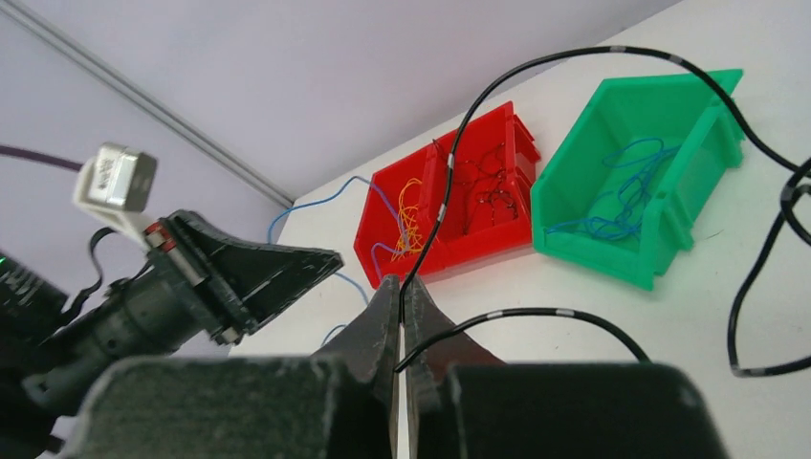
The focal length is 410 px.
As for the green plastic bin at (x=666, y=107) and the red two-part bin at (x=482, y=190), the farther away is the red two-part bin.
Width-wise, the green plastic bin at (x=666, y=107) comes in at 13 centimeters.
The red two-part bin at (x=482, y=190) lies at a distance from the green plastic bin at (x=666, y=107) of about 23 centimeters.
